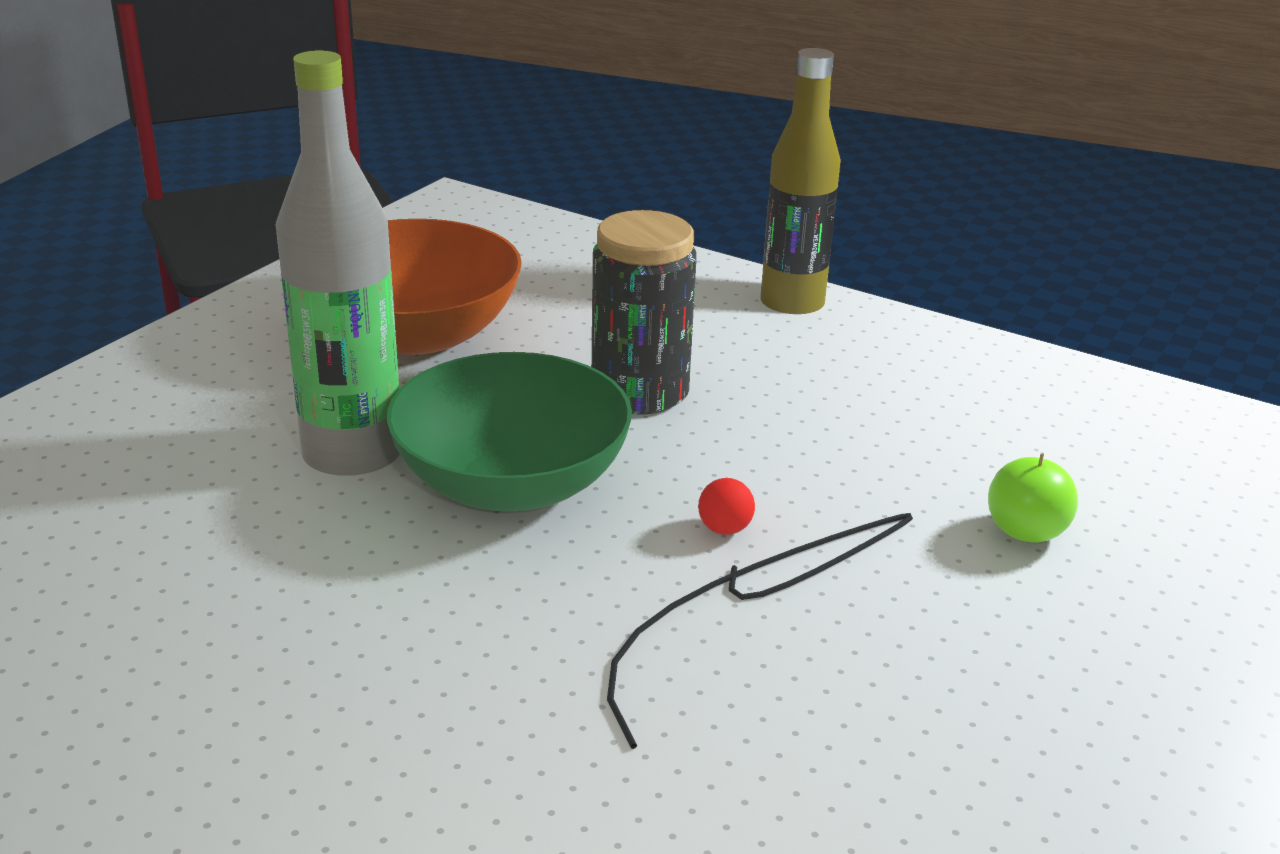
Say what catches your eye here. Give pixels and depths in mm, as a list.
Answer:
- bowl (509, 428): 1096 mm

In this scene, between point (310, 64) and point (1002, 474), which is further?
point (1002, 474)

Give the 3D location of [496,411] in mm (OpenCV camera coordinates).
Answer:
(-110, -12, 1098)

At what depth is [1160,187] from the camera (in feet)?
13.465

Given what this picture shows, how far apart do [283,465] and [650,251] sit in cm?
31.6

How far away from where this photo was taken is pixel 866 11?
14.553 ft

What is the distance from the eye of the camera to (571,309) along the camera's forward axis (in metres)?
1.292

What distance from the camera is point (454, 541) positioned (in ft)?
3.240

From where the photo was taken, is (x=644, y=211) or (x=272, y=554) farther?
(x=644, y=211)

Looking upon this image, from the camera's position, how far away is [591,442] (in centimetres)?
106.8

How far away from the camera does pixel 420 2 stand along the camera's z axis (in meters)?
4.930

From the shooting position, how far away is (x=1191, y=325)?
3.365 m

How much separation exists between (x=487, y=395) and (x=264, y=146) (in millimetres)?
3321

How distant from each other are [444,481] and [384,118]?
3.634m

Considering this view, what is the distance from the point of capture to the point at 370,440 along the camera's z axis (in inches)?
41.10

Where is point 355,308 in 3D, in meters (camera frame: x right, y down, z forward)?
(-0.197, -0.082, 0.985)

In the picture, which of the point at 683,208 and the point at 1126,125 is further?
the point at 1126,125

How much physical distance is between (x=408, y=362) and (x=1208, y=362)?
2496 mm
